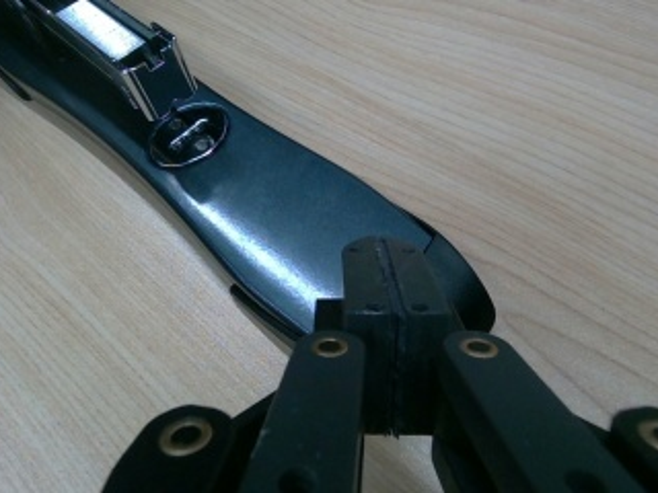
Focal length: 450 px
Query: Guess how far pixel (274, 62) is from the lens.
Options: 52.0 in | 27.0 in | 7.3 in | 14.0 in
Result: 7.3 in
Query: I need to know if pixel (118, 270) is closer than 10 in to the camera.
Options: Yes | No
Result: Yes
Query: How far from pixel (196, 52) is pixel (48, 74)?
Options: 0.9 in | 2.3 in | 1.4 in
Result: 2.3 in
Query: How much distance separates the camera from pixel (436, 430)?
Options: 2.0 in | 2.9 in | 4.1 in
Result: 2.9 in
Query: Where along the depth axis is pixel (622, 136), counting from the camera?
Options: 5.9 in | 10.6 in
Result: 5.9 in
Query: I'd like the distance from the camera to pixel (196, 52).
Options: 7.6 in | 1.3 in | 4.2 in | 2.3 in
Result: 7.6 in
